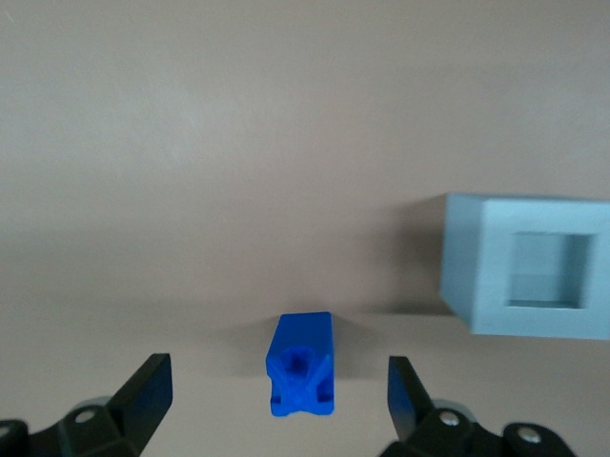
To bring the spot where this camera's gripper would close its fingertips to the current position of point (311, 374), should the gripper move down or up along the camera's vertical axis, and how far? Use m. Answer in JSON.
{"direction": "down", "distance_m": 0.041}

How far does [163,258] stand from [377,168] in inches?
7.77

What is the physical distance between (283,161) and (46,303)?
0.250 metres

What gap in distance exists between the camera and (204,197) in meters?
0.308

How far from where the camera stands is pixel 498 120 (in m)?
0.288

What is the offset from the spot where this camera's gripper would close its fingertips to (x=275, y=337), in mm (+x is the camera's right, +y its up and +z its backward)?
(-15, -28, -119)

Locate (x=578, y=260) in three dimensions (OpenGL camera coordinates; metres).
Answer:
(0.171, -0.020, -0.231)

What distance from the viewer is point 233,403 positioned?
1.097ft

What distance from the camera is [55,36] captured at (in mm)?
293

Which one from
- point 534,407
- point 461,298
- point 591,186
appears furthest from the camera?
point 534,407

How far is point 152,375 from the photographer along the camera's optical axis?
0.121 metres

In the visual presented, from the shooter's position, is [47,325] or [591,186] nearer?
[591,186]

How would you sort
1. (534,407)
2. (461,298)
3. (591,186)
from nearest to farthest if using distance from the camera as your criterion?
1. (461,298)
2. (591,186)
3. (534,407)

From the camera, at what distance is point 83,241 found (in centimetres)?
31.8

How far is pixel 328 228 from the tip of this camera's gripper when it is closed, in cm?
16.3

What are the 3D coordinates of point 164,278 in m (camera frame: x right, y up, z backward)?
(-0.126, -0.043, -0.320)

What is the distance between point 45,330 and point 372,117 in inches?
13.60

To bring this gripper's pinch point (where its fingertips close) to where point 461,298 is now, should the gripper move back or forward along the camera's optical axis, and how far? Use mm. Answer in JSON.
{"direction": "forward", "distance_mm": 104}

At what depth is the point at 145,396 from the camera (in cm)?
11.6

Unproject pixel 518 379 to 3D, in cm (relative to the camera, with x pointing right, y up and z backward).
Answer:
(18.3, -13.2, -31.8)

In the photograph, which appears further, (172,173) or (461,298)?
(172,173)

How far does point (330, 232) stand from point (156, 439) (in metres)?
0.256

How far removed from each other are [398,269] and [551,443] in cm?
22.4

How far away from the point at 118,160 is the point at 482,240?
287 mm

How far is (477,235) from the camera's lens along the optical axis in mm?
237

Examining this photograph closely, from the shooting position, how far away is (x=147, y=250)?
31.6cm

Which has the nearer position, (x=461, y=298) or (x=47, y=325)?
(x=461, y=298)
